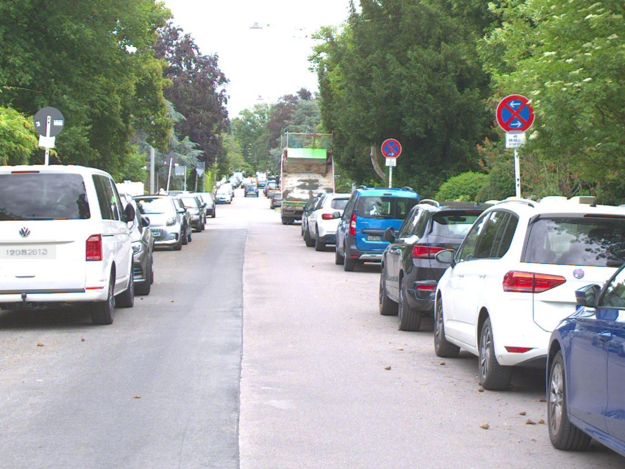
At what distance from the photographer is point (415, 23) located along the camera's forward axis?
191 ft

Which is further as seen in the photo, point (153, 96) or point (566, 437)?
point (153, 96)

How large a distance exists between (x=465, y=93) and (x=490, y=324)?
4376 cm

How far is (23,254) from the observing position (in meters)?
18.8

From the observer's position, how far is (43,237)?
18704 mm

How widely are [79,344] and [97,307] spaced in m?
2.56

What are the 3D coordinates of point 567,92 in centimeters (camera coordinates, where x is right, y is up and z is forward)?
(375, 208, 2354)

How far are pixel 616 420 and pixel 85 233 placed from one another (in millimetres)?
10889

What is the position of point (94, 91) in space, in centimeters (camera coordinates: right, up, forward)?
(-565, 369, 4121)

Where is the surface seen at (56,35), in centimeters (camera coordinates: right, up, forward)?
(-652, 502, 4042)

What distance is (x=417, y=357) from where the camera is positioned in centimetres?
1655

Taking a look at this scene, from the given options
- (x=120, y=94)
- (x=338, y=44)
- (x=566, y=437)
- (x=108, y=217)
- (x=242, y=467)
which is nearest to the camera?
(x=242, y=467)

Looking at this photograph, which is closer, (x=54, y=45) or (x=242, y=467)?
(x=242, y=467)

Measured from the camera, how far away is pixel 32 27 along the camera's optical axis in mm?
37826

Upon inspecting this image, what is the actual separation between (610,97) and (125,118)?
29.1m

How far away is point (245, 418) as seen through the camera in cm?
1141

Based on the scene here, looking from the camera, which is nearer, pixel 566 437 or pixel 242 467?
pixel 242 467

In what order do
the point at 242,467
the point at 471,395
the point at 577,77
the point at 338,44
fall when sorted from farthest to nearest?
the point at 338,44
the point at 577,77
the point at 471,395
the point at 242,467

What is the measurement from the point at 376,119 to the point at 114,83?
13.3 meters

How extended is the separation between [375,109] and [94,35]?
2251cm

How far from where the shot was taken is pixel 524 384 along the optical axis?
44.9 ft

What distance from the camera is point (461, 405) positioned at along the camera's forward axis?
12.7 meters

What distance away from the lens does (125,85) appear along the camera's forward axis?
4071 cm
